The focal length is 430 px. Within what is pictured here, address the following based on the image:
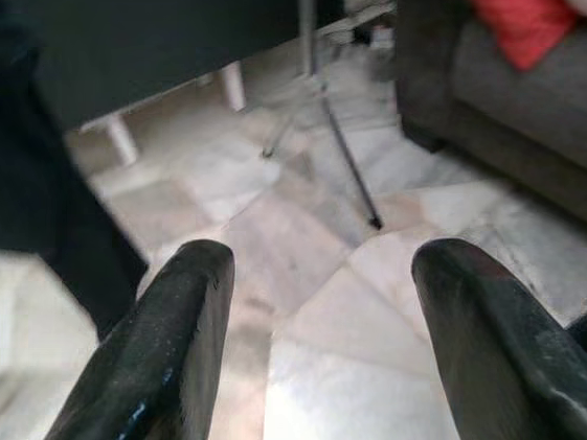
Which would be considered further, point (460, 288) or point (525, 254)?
point (525, 254)

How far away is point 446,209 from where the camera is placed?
3.347 feet

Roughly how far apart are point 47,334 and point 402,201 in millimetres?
861

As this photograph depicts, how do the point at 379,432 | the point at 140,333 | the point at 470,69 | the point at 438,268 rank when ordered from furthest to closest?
the point at 470,69 → the point at 379,432 → the point at 438,268 → the point at 140,333

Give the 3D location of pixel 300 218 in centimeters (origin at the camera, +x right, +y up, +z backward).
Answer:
(1.8, 0.2, -104.4)

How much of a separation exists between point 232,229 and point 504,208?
0.660 meters

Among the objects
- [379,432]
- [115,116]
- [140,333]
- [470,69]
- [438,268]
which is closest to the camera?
[140,333]

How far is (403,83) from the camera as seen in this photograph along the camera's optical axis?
107.5cm

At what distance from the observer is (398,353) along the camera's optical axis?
0.806m

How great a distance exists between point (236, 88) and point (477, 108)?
72.1 centimetres

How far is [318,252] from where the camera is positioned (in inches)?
38.35

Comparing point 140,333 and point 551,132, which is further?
point 551,132

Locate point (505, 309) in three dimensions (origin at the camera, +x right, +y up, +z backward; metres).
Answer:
(0.034, -0.014, -0.066)

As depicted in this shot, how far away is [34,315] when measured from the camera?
0.928 meters

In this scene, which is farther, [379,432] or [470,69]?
[470,69]

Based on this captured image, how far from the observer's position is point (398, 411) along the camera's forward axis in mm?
738

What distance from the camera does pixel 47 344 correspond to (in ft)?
2.890

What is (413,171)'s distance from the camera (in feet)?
3.669

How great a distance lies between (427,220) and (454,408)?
972 mm

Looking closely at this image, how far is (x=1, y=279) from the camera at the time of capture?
1001mm

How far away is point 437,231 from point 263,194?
17.55 inches

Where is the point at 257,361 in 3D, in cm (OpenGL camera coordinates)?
(-7.0, -27.7, -82.1)

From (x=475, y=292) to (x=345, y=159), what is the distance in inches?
34.84
